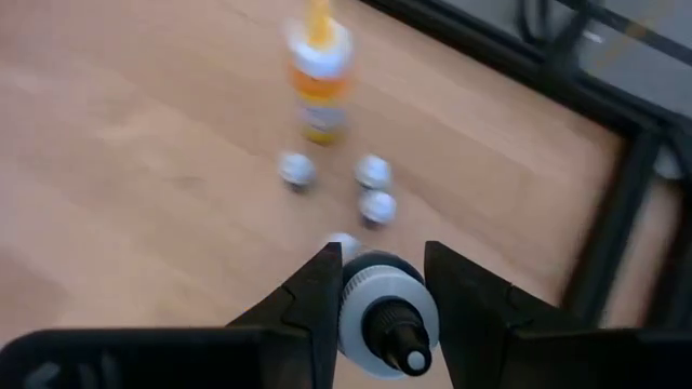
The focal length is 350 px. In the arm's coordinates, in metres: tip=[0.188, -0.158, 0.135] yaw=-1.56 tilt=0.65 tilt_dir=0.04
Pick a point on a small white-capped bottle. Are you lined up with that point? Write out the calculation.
Small white-capped bottle: pixel (381, 308)
Spot straight below the gripper: (381, 255)
Error right in the image ≈ -0.002 m
Error up in the image ≈ -0.016 m
Image right, in the arm's axes = (cos(yaw), sin(yaw)) = (cos(-1.56), sin(-1.56)) = (0.011, -1.000)
Image up, in the arm's axes = (-sin(yaw), cos(yaw)) = (1.000, 0.011)
Move = error right × image right + error up × image up = -0.002 × (0.011, -1.000) + (-0.016) × (1.000, 0.011) = (-0.016, 0.002) m
Goal = tip + move = (0.188, -0.158) + (-0.016, 0.002) = (0.172, -0.156) m
Length of the move = √((-0.016)² + 0.002²) = 0.016 m
Lined up (within 0.02 m)? 0.016 < 0.02, so yes
